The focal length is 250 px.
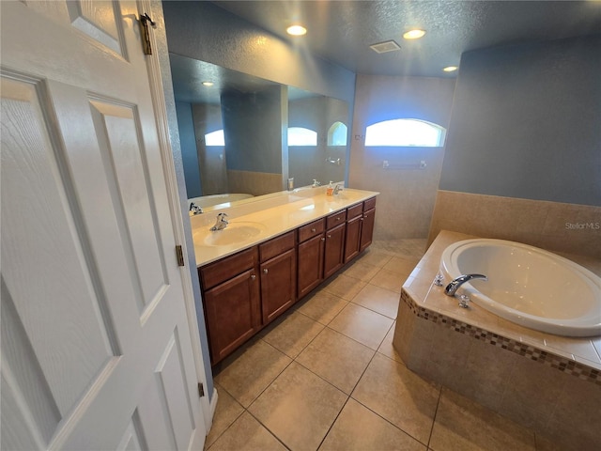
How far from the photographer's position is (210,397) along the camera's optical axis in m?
1.34

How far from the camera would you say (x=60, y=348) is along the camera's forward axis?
0.42 meters

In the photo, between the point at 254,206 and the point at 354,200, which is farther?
the point at 354,200

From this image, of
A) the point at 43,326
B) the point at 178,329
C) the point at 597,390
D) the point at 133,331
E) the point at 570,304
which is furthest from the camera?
the point at 570,304

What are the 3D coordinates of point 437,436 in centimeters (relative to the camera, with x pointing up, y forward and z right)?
(-109, 128, 71)

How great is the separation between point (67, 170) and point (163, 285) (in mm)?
498

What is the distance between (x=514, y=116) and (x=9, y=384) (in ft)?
10.5

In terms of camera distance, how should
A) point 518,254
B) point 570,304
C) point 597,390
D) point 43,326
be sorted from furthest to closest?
point 518,254 → point 570,304 → point 597,390 → point 43,326

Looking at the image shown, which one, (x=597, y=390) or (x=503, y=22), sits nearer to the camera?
(x=597, y=390)

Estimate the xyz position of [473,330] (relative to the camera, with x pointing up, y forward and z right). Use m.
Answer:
(-0.58, 1.39, 0.97)

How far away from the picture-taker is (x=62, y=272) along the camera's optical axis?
433 millimetres

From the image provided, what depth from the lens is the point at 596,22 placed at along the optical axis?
5.63ft

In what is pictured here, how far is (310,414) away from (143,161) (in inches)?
58.5

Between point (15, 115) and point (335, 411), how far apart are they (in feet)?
5.57

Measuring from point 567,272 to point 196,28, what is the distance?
307cm

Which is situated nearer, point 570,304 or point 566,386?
point 566,386

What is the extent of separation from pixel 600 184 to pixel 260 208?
2.79m

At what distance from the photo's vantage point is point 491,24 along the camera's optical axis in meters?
1.80

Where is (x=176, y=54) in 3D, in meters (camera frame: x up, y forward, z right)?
(0.98, 1.42, -0.71)

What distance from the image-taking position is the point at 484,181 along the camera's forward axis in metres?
2.44

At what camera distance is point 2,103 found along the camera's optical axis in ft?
1.11

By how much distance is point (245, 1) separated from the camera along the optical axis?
1.53 meters

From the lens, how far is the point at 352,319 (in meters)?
2.10
